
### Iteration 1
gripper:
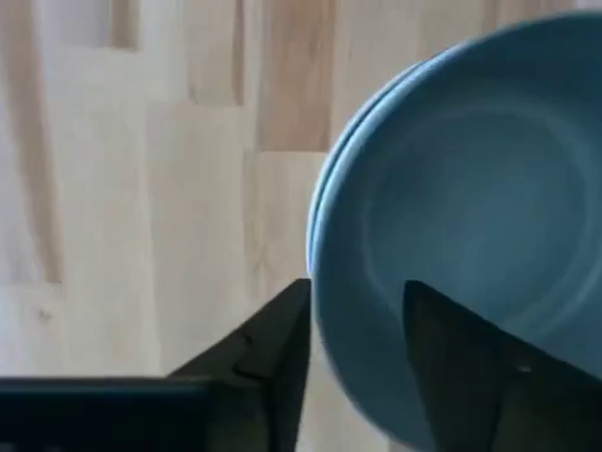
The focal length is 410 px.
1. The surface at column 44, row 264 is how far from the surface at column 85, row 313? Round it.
0.03m

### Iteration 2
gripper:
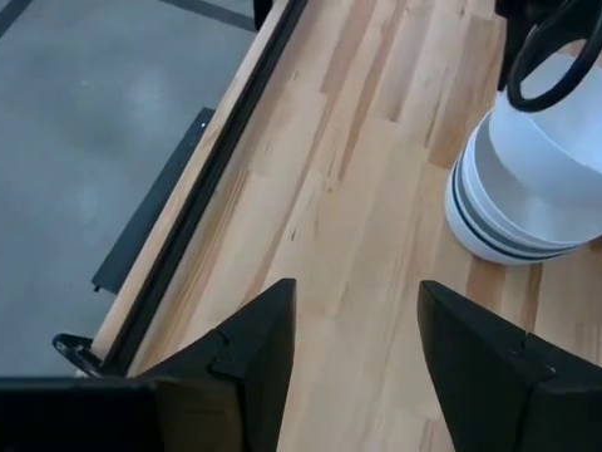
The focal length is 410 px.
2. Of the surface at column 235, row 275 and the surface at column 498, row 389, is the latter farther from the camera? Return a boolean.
false
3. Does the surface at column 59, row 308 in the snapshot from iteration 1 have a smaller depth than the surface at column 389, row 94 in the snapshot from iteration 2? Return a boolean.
true
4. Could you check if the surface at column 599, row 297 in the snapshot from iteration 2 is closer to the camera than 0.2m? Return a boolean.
false
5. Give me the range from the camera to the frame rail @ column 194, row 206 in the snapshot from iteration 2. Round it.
0.48m
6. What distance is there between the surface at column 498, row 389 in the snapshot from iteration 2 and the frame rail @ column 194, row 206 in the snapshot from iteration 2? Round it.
0.44m
